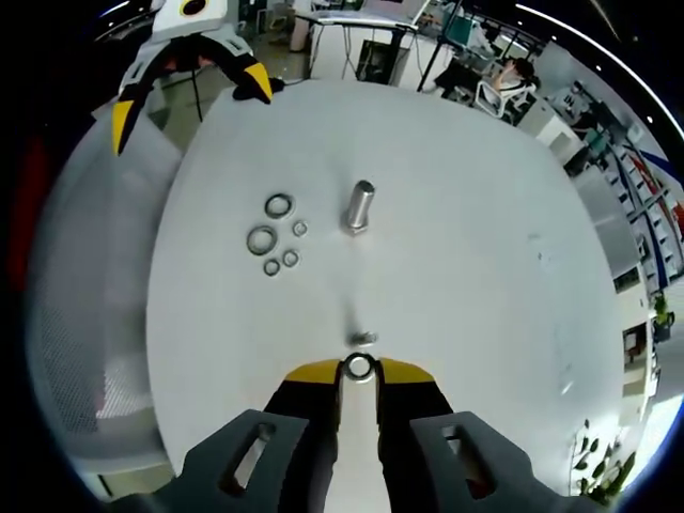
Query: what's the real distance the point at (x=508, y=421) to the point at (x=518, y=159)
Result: Roughly 58.7 centimeters
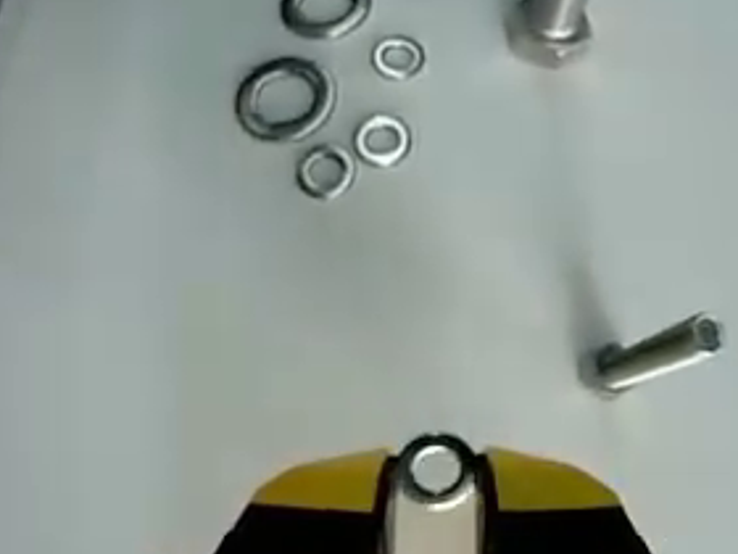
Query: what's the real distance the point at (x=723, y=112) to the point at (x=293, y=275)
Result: Roughly 17.5 centimeters
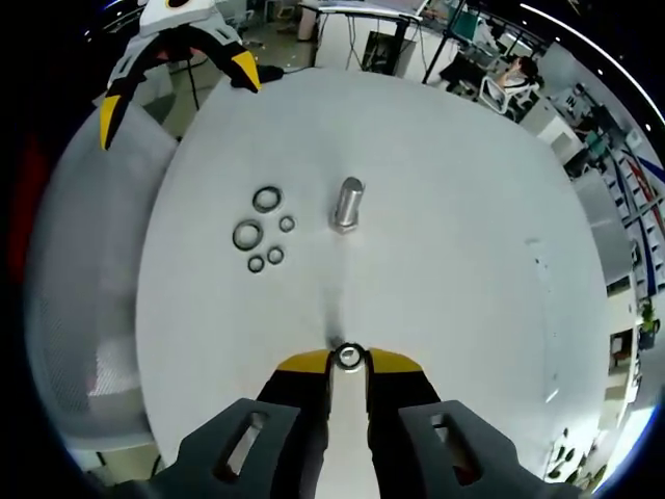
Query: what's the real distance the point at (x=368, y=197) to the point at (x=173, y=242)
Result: Roughly 24.0 centimeters
